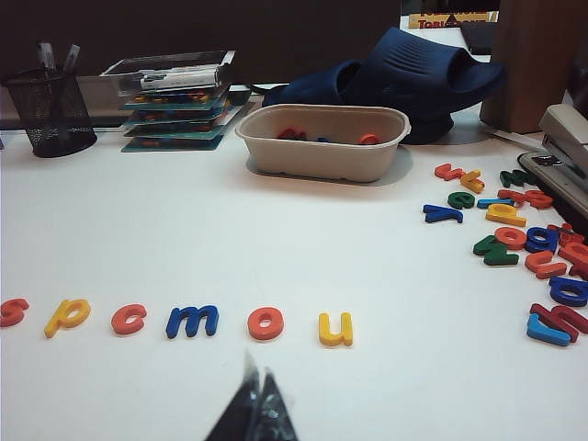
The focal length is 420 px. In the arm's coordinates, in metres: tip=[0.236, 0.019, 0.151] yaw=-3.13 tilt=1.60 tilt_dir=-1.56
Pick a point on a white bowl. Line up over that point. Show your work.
White bowl: pixel (340, 158)
Going straight down, the gripper lands: below the image
Gap right in the image ≈ 0.038 m
Gap up in the image ≈ 0.333 m
Image right, in the arm's axes = (cos(yaw), sin(yaw)) = (cos(-3.13), sin(-3.13)) = (-1.000, -0.012)
Image up, in the arm's axes = (-sin(yaw), cos(yaw)) = (0.012, -1.000)
Move = gap right × image right + gap up × image up = 0.038 × (-1.000, -0.012) + 0.333 × (0.012, -1.000) = (-0.034, -0.333) m
New position = tip + move = (0.236, 0.019) + (-0.034, -0.333) = (0.202, -0.314) m
Distance to move = √((-0.034)² + (-0.333)²) = 0.335 m
Already lined up (within 0.02 m)? 0.335 ≥ 0.02, so no
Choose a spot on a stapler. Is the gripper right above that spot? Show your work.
Stapler: pixel (560, 167)
Going straight down, the gripper lands: below the image
Gap right in the image ≈ 0.253 m
Gap up in the image ≈ 0.325 m
Image right, in the arm's axes = (cos(yaw), sin(yaw)) = (cos(-3.13), sin(-3.13)) = (-1.000, -0.012)
Image up, in the arm's axes = (-sin(yaw), cos(yaw)) = (0.012, -1.000)
Move = gap right × image right + gap up × image up = 0.253 × (-1.000, -0.012) + 0.325 × (0.012, -1.000) = (-0.249, -0.328) m
New position = tip + move = (0.236, 0.019) + (-0.249, -0.328) = (-0.013, -0.309) m
Distance to move = √((-0.249)² + (-0.328)²) = 0.412 m
Lined up (within 0.02 m)? 0.412 ≥ 0.02, so no
